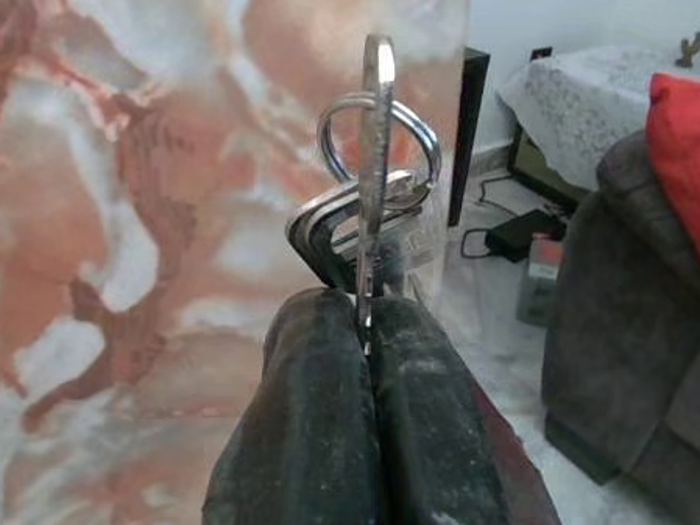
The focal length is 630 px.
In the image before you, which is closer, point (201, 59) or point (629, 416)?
point (201, 59)

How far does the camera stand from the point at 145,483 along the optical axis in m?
0.230

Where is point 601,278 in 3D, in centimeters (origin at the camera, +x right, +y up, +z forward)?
(34.7, -2.2, 89.9)

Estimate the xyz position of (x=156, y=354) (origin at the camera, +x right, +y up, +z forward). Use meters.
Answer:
(-0.066, -0.031, 0.207)

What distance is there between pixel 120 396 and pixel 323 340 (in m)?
0.156

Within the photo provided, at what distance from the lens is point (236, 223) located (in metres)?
0.206

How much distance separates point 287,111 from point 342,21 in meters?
0.032

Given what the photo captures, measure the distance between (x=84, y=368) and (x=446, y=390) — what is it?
158mm

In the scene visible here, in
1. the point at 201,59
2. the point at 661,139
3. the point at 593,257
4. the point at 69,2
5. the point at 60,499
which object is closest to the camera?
the point at 69,2

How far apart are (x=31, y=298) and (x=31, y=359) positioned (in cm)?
2.0

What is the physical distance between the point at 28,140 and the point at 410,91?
130 mm

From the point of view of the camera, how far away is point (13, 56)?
143 millimetres

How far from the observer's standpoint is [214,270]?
208mm

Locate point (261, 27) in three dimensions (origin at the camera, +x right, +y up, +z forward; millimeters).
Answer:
(-26, 68, 181)

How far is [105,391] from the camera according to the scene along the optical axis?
0.200 metres

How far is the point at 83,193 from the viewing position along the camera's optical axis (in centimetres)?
16.8

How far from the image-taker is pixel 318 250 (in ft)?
0.303

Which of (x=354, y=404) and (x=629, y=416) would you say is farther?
(x=629, y=416)

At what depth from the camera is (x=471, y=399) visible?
67mm

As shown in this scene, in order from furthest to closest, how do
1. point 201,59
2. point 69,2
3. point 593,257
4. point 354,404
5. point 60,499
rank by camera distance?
point 593,257 > point 60,499 > point 201,59 > point 69,2 > point 354,404

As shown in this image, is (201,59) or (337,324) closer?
(337,324)

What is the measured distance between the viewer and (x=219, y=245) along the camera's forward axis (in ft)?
0.673

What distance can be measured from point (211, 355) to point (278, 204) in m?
0.060
